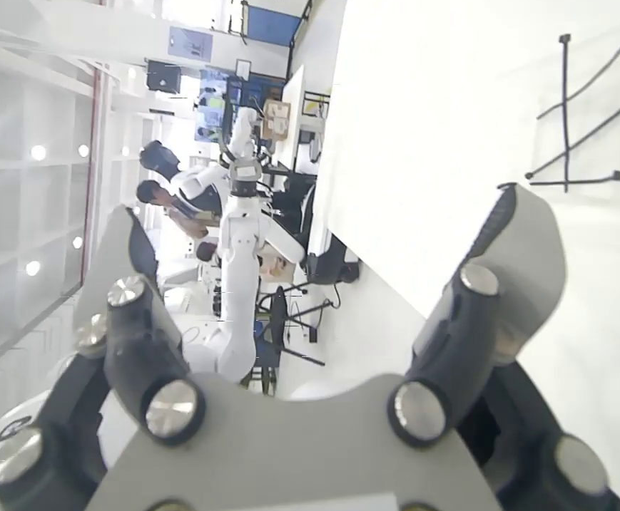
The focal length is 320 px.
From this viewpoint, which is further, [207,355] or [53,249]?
[53,249]

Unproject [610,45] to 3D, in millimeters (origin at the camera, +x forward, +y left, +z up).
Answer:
(165, -187, 129)

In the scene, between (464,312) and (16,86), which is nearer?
(464,312)

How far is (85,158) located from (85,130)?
41.1 cm

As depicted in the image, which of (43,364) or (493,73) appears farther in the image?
(43,364)

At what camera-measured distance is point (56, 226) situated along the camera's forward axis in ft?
14.108

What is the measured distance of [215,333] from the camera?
0.820m

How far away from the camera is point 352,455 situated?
6.1 cm

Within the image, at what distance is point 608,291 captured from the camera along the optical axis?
7.16 inches

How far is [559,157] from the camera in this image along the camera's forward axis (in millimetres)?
204

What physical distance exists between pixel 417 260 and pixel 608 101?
0.838 feet

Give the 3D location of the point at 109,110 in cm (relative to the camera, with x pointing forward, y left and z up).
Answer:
(451.3, 299.9, 219.9)

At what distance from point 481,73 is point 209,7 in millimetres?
5961

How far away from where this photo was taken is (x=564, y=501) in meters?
0.069

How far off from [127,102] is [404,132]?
5.631 meters

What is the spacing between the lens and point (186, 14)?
4473 mm

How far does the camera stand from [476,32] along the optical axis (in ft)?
0.922
